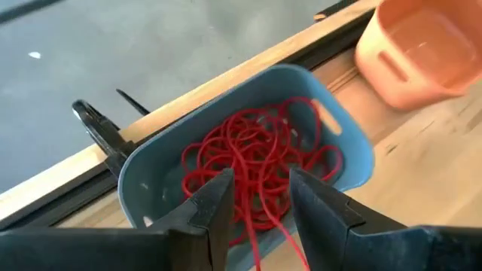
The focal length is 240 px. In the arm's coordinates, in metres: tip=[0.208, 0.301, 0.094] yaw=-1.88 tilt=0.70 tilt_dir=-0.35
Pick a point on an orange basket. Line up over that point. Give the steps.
Orange basket: at (418, 49)
Going straight down, the gripper lands at: (253, 198)
Gap right in the image ≈ 0.184 m
Gap up in the image ≈ 0.160 m
Image right, in the arm's axes = (cos(yaw), sin(yaw)) = (cos(-1.88), sin(-1.88)) = (-0.304, -0.953)
Image up, in the arm's axes = (-sin(yaw), cos(yaw)) = (0.953, -0.304)
Move = gap right * image right + gap up * image up = 0.184 * (-0.304, -0.953) + 0.160 * (0.953, -0.304) = (0.097, -0.224) m
Goal = tip + move = (0.208, 0.301) + (0.097, -0.224) = (0.305, 0.077) m
Length of the move = sqrt(0.097^2 + (-0.224)^2) = 0.244 m
Lined up to begin with (within 0.02 m)? 0.244 >= 0.02, so no
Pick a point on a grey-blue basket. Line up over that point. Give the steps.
Grey-blue basket: at (151, 177)
Going straight down, the gripper lands at: (253, 198)
Gap right in the image ≈ -0.073 m
Gap up in the image ≈ 0.012 m
Image right, in the arm's axes = (cos(yaw), sin(yaw)) = (cos(-1.88), sin(-1.88)) = (-0.304, -0.953)
Image up, in the arm's axes = (-sin(yaw), cos(yaw)) = (0.953, -0.304)
Move = gap right * image right + gap up * image up = -0.073 * (-0.304, -0.953) + 0.012 * (0.953, -0.304) = (0.034, 0.066) m
Goal = tip + move = (0.208, 0.301) + (0.034, 0.066) = (0.242, 0.367) m
Length of the move = sqrt(0.034^2 + 0.066^2) = 0.074 m
Lined up to begin with (within 0.02 m)? 0.074 >= 0.02, so no
